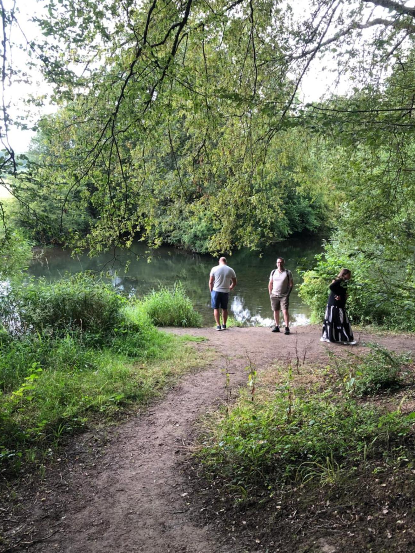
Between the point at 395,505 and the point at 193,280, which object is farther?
the point at 193,280

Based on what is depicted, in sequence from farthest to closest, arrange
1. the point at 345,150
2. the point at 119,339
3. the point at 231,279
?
the point at 231,279, the point at 119,339, the point at 345,150

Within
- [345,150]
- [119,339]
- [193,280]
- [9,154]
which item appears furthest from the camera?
[193,280]

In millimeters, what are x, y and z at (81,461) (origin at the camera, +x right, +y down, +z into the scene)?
(-1205, 1767, 3844)

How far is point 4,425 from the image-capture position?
399 cm

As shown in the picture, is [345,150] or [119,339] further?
[119,339]

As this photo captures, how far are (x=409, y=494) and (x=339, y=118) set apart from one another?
11.3 ft

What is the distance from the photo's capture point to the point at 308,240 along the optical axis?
36745 millimetres

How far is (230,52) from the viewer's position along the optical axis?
5.95m

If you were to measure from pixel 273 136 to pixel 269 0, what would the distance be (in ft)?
6.94

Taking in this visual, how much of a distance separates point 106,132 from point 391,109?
2.76m

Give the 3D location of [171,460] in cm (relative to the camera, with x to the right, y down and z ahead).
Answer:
(-34, 178, 390)

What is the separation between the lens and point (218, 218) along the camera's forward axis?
728 centimetres

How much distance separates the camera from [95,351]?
6831 mm

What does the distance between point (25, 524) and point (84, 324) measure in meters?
4.79

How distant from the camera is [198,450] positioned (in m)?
4.00

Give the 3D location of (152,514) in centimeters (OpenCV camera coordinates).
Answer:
(-43, 184, 310)

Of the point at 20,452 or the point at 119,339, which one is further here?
the point at 119,339

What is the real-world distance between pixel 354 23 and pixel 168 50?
298cm

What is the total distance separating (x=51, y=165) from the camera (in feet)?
13.2

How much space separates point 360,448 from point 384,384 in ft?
5.66

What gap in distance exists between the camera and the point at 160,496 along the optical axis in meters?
3.33

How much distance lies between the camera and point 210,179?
6.88 m
